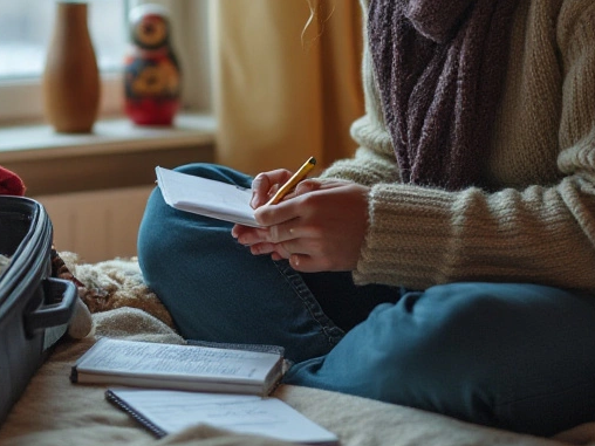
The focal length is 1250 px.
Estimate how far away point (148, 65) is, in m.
2.535
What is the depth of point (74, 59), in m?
2.443
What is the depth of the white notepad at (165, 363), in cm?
131.5
